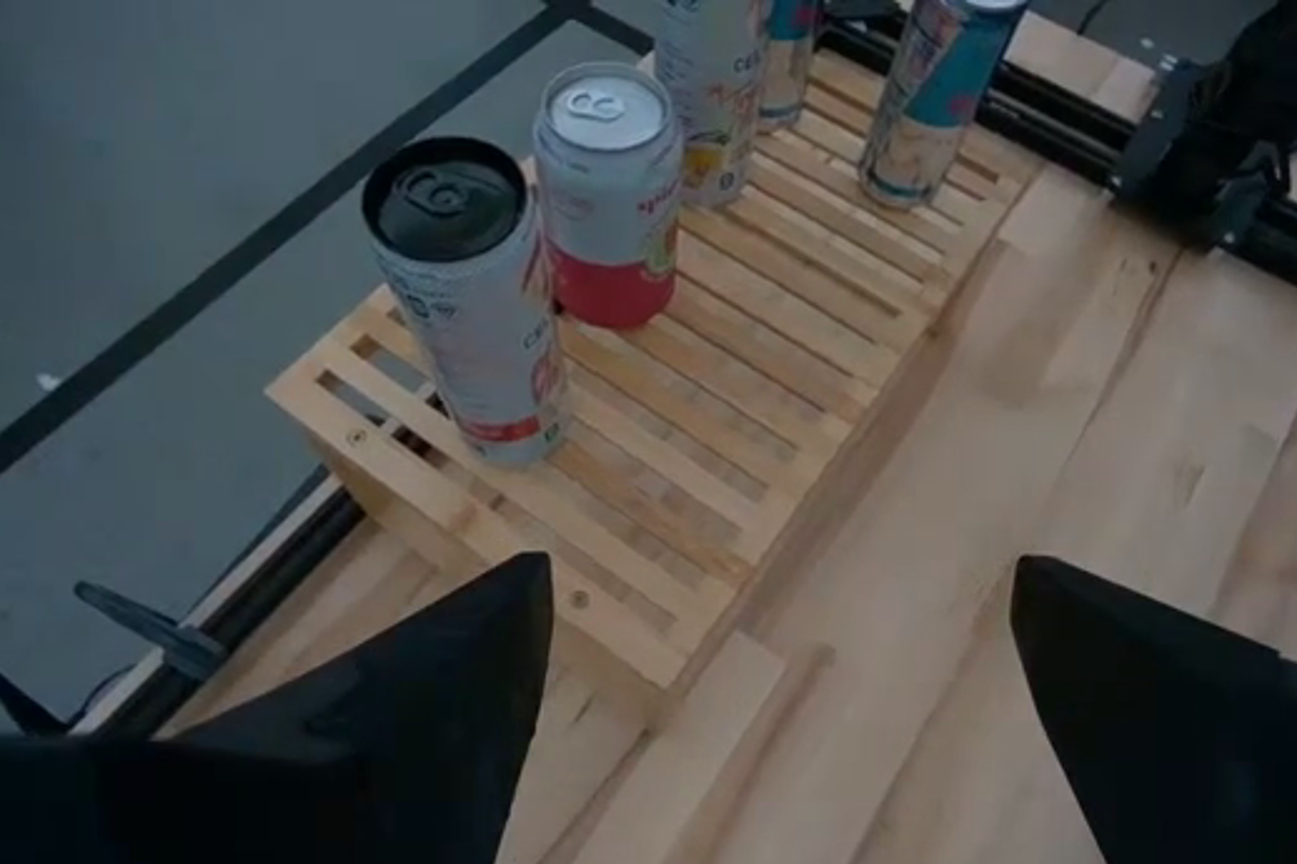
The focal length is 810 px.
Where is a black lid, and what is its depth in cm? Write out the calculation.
Position in the image: (446, 191)
Edges: (364, 200), (524, 200)
Size in pixels = 524 − 364 = 160 px
Real size ≈ 5.3 cm
Distance from the camera = focal length × real size ÷ size in pixels = 810 × 5.3 ÷ 160 = 26.8 cm
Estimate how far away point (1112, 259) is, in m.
0.713
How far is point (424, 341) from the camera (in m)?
0.308
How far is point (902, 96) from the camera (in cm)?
42.7
